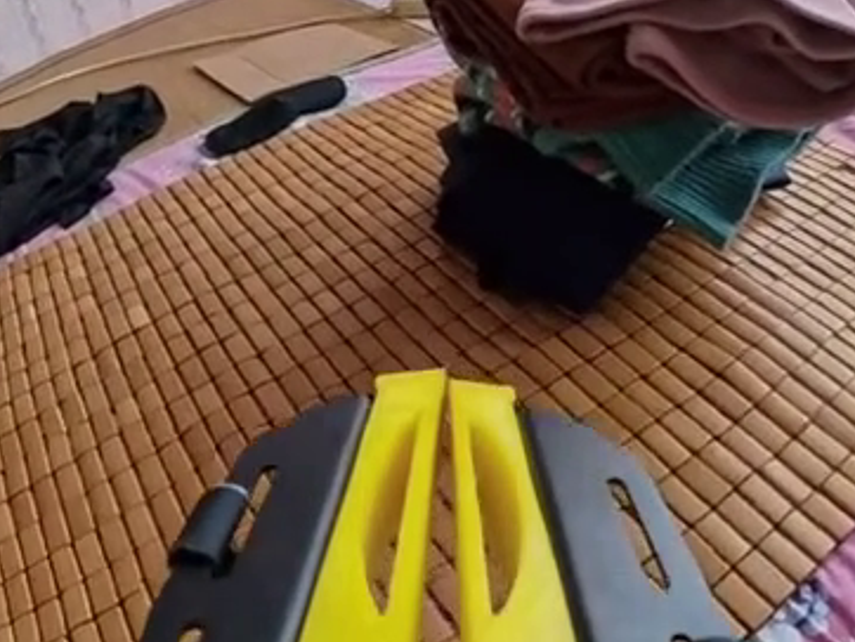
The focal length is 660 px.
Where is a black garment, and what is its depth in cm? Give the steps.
Location: (539, 230)
Endpoints: (498, 292), (563, 162)
Size in pixels = √((563 - 498)² + (292 - 162)²) = 145 px
Physical size ≈ 14.0 cm
Distance = focal length × physical size / size in pixels = 660 × 14.0 / 145 = 63.7 cm
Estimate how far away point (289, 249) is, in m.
0.742
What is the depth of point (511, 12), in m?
0.452
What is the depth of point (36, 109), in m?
1.276
